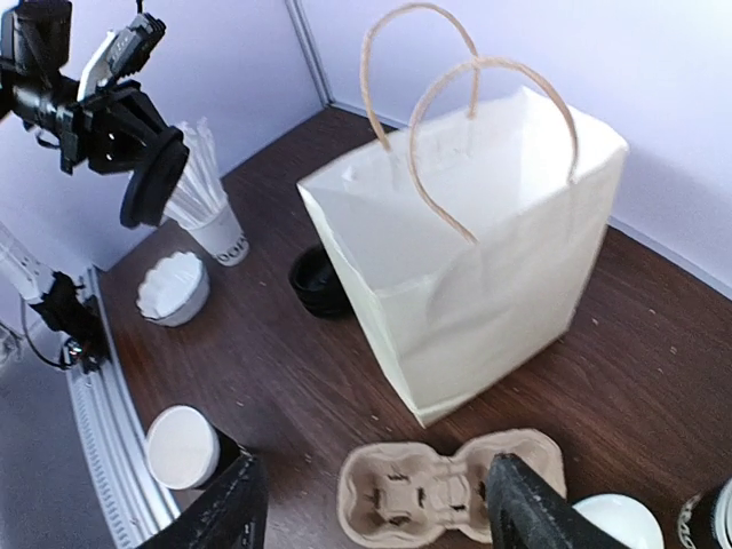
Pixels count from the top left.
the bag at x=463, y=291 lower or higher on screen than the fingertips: Higher.
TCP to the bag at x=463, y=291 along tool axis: 143mm.
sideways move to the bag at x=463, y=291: 53mm to the right.
